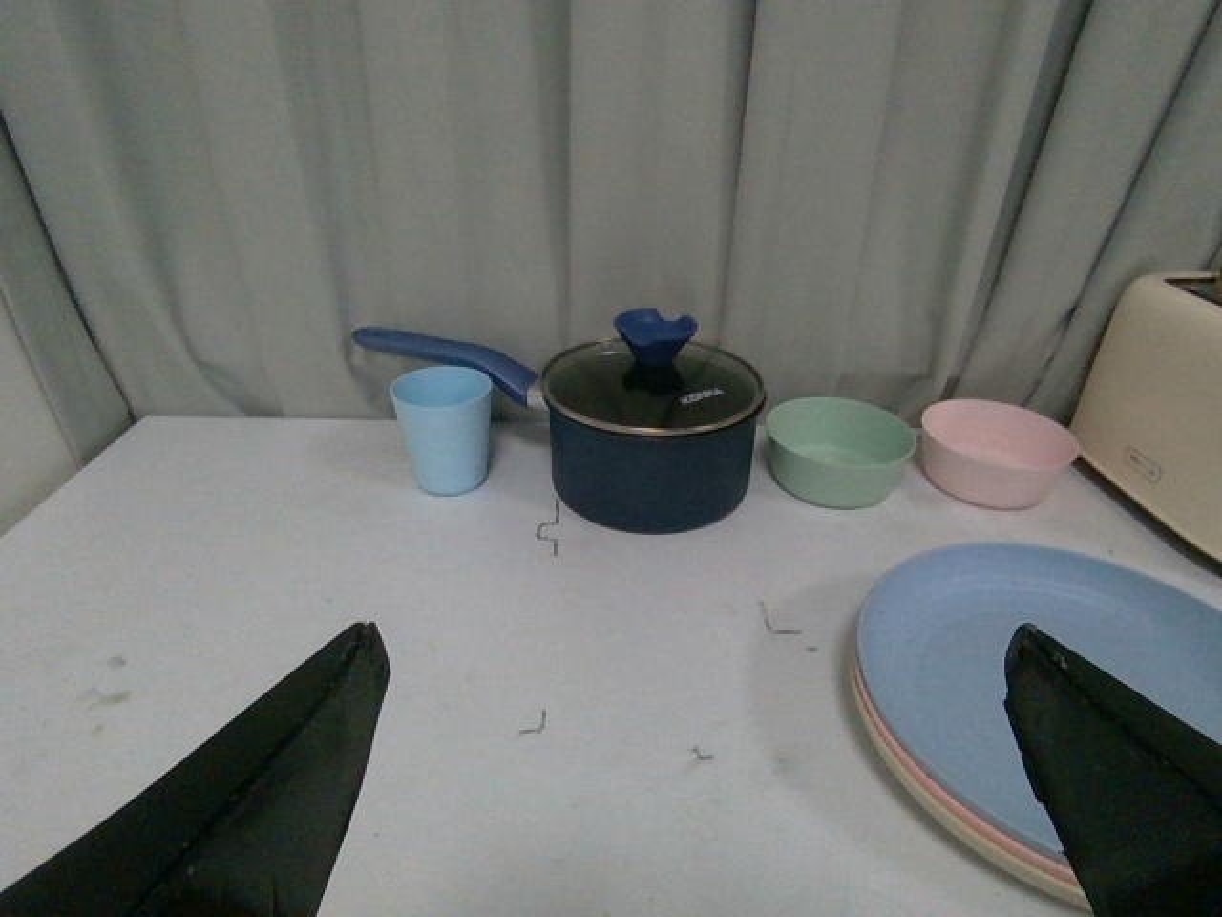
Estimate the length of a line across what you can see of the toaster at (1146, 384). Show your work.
Actual size ≈ 18.4 cm
Edge pixels: (1146, 276), (1146, 509)
Apparent size = 509 - 276 = 233 px
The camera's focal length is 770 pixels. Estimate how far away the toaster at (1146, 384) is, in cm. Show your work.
Distance = focal length × actual size / apparent size = 770 × 18.4 / 233 = 60.8 cm
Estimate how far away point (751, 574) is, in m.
0.529
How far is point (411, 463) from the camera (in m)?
0.602
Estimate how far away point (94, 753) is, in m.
0.393
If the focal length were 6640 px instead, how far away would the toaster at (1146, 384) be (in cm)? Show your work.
Distance = focal length × actual size / apparent size = 6640 × 18.4 / 233 = 524.4 cm
